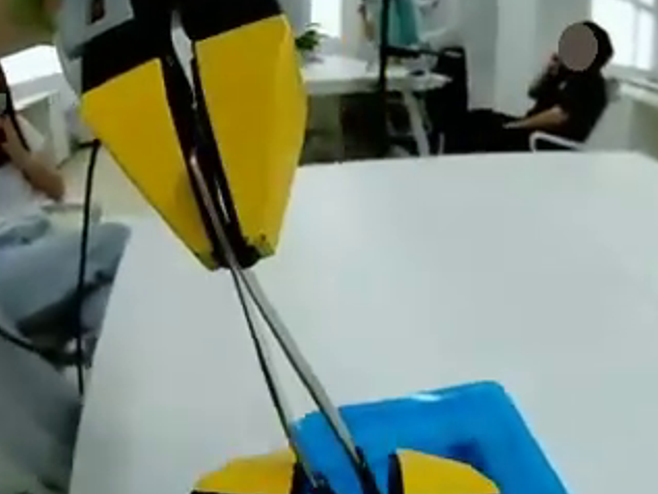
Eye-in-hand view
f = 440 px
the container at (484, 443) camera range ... 24.4 centimetres
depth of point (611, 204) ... 62.5 centimetres
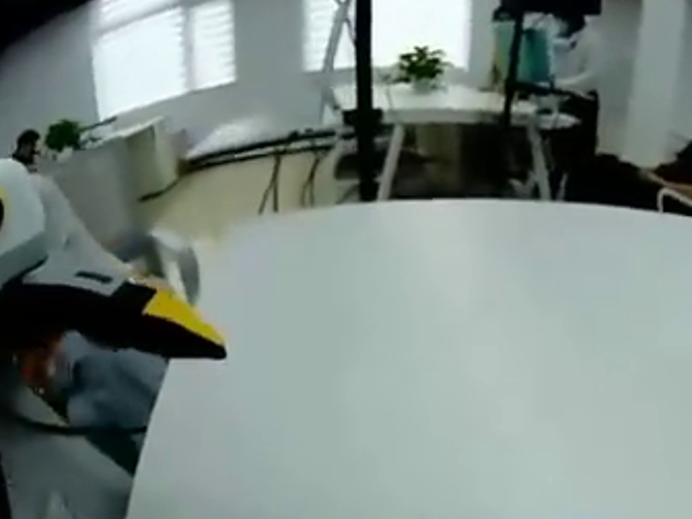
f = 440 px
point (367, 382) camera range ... 33.2 centimetres
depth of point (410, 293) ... 44.5 centimetres
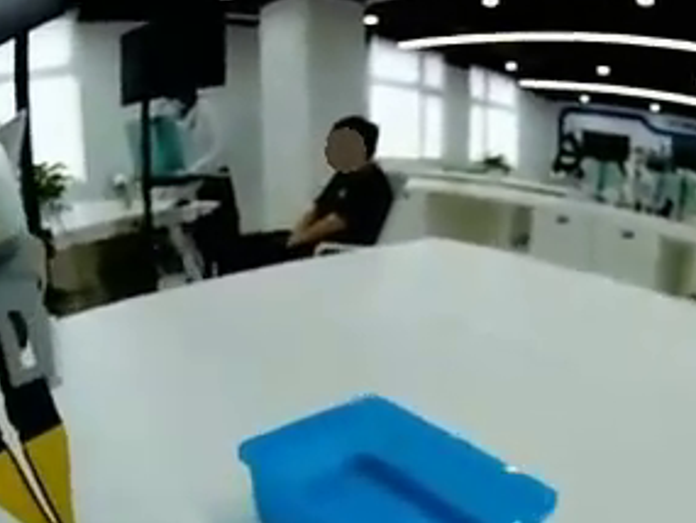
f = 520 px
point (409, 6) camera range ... 471.7 centimetres
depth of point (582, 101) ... 565.6 centimetres
